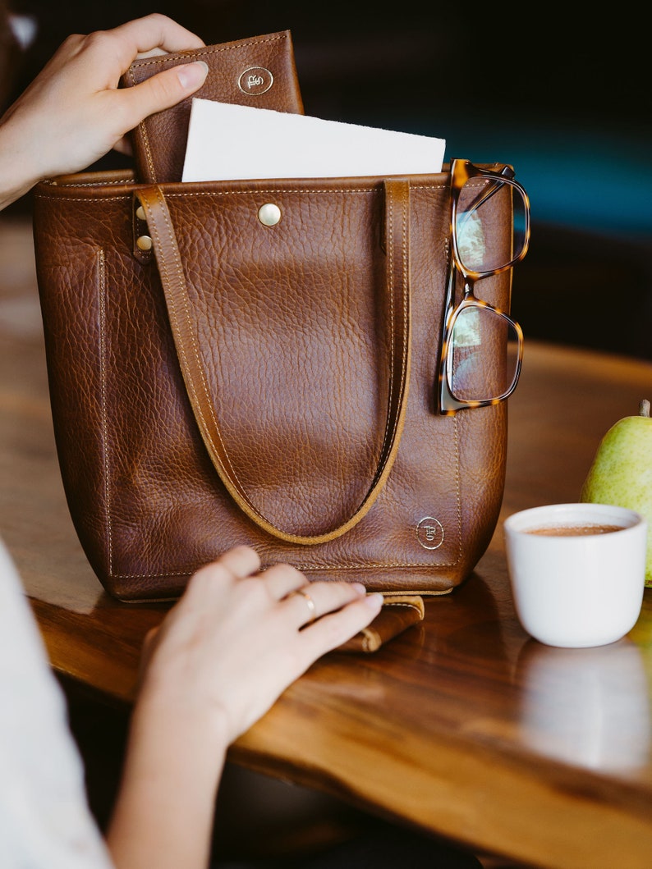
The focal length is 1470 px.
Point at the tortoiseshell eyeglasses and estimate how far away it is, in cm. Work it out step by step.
Position in the image: (474, 318)
Opposite edges: (474, 407), (488, 171)
Size in the image = √((488 − 474)² + (407 − 171)²) = 236 px
Real size ≈ 13.3 cm
Distance from the camera = focal length × real size / size in the image = 1470 × 13.3 / 236 = 82.8 cm
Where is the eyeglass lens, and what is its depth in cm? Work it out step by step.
Position in the image: (488, 224)
Opposite edges: (486, 270), (491, 177)
Size in the image = √((491 − 486)² + (270 − 177)²) = 93 px
Real size ≈ 5.2 cm
Distance from the camera = focal length × real size / size in the image = 1470 × 5.2 / 93 = 82.2 cm
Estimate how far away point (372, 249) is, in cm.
81.9
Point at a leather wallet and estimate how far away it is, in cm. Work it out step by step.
Position in the image: (222, 84)
Opposite edges: (133, 145), (291, 46)
Size in the image = √((291 − 133)² + (145 − 46)²) = 186 px
Real size ≈ 10.9 cm
Distance from the camera = focal length × real size / size in the image = 1470 × 10.9 / 186 = 86.1 cm
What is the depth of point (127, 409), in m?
0.83
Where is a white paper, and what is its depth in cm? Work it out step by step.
Position in the image: (297, 145)
Opposite edges: (188, 140), (441, 156)
Size in the image = √((441 − 188)² + (156 − 140)²) = 254 px
Real size ≈ 14.2 cm
Distance from the camera = focal length × real size / size in the image = 1470 × 14.2 / 254 = 82.2 cm
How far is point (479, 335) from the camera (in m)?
0.83
